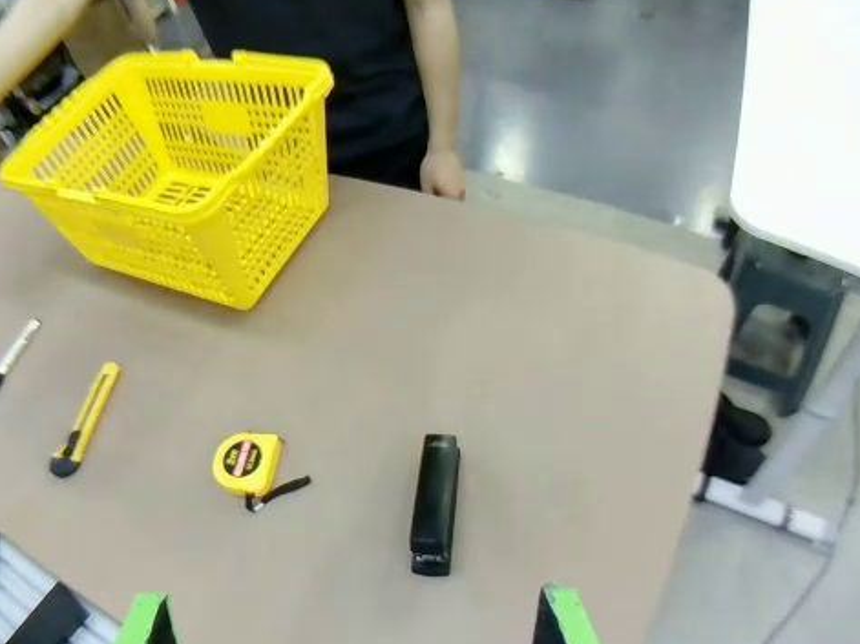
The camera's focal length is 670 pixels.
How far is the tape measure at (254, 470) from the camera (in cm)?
63.0
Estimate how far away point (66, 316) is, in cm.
79.9
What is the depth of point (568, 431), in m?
0.588
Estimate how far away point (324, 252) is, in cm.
76.4
